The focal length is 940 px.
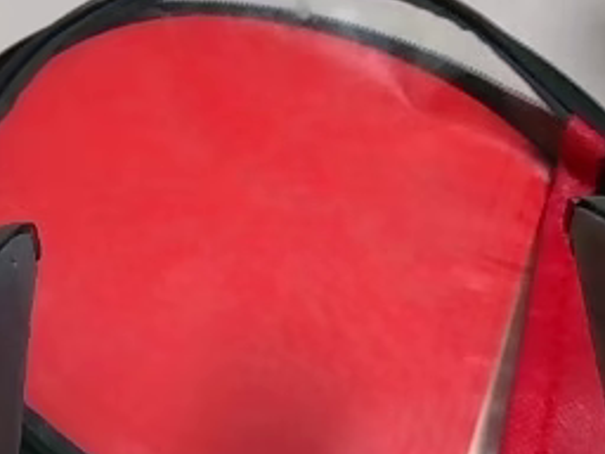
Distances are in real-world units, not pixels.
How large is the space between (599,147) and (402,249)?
66 mm

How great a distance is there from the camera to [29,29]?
0.281 meters

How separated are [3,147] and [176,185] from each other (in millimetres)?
46

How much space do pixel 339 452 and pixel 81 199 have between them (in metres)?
0.091

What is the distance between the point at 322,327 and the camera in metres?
0.233

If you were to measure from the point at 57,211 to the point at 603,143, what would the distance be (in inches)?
6.01

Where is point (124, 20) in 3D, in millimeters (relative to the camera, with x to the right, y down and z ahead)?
(-53, -61, 273)

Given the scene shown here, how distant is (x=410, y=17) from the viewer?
0.300 metres

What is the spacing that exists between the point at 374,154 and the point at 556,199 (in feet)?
0.173

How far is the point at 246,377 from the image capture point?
0.729 ft

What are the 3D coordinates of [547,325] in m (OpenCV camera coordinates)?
(0.062, 0.025, 0.246)

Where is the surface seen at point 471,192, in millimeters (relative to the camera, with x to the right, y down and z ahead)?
(47, -10, 265)

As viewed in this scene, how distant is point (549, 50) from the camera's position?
13.39 inches

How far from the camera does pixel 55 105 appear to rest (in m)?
0.252

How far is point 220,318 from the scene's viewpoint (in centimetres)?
22.9

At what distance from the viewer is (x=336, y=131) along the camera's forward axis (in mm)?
268

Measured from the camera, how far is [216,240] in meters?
0.240
